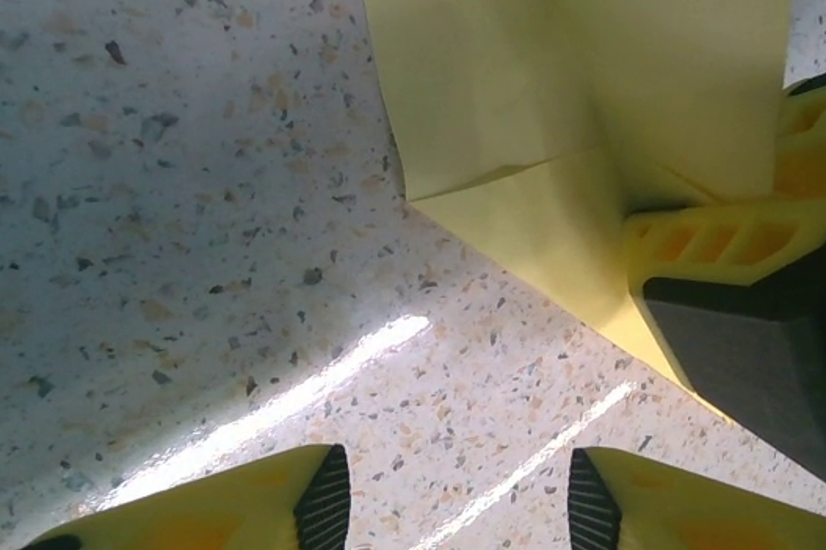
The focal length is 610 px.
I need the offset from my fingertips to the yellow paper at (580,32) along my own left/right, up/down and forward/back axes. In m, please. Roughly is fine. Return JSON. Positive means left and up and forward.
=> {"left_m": -0.02, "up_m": 0.06, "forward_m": 0.07}
